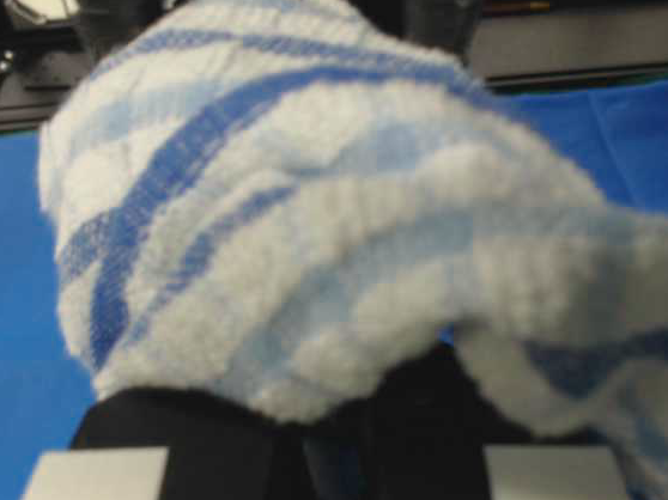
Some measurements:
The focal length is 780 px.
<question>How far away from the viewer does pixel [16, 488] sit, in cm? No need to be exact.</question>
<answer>39 centimeters.</answer>
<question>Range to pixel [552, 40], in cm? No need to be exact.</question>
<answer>68 centimeters.</answer>
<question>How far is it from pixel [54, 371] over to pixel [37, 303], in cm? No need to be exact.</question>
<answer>6 centimeters.</answer>
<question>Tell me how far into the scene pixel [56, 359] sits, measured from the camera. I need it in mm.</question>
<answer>447 millimeters.</answer>
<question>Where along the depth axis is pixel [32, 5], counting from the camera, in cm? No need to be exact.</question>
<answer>76 centimeters.</answer>
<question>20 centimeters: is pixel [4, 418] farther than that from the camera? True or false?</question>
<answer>True.</answer>
